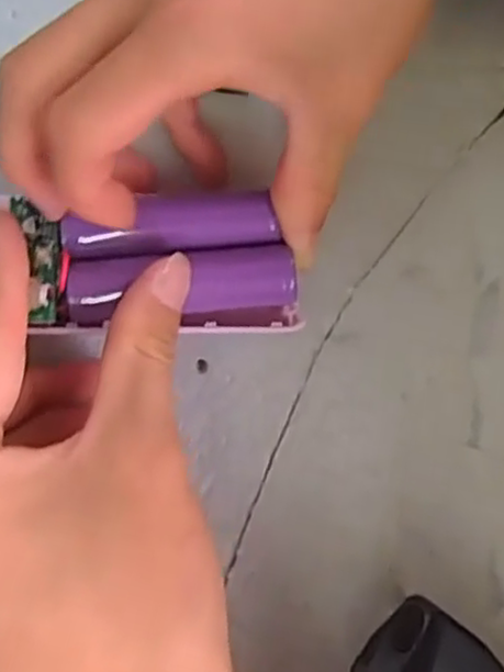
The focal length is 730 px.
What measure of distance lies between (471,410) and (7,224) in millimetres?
151

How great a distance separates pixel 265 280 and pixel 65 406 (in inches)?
2.76

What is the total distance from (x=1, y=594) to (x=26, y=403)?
75 millimetres

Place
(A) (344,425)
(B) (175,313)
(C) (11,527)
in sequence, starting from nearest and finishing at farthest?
(C) (11,527)
(B) (175,313)
(A) (344,425)

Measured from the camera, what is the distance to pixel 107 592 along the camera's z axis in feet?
0.518

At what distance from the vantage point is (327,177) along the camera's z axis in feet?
0.671

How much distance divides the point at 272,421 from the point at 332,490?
0.087ft

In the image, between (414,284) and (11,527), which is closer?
(11,527)

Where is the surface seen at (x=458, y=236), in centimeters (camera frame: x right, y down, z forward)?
(6.9, -3.4, 24.6)

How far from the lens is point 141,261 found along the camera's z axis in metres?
0.214

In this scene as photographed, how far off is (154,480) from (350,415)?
0.259 ft

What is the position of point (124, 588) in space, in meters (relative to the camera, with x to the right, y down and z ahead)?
(-0.026, 0.049, 0.160)

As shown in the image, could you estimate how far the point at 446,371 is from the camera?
0.781 ft

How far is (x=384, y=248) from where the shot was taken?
242mm

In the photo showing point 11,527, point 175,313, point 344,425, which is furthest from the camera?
point 344,425

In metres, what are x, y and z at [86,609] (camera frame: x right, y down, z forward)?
(-0.033, 0.052, 0.156)

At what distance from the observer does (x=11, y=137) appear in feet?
0.606

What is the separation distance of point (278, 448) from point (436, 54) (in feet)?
0.469

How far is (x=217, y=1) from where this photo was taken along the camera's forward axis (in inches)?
6.28

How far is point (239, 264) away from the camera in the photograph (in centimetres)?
21.5

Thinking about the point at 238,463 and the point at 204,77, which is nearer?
the point at 204,77

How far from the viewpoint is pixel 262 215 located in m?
0.217
